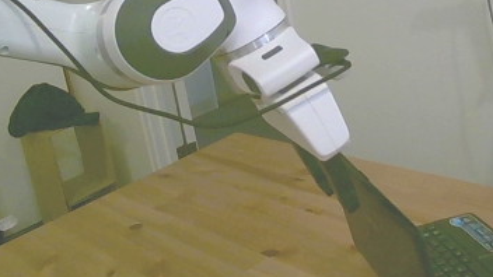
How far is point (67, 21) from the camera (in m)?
0.542
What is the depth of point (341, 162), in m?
0.581
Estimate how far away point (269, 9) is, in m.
0.555
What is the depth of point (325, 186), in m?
0.677
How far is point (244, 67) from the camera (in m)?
0.539
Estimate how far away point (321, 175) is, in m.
0.673
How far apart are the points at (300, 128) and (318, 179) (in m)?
0.178
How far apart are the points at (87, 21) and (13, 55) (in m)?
0.072
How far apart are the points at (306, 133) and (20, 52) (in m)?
0.276
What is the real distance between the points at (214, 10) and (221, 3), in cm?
1.1
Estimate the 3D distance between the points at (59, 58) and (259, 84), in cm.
20.2
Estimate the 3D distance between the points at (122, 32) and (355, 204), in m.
0.305
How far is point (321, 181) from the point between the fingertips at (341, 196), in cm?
3.8
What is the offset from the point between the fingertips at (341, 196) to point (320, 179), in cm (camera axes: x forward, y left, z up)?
2.7, 2.5, 1.4
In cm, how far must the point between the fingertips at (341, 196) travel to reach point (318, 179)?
4.0
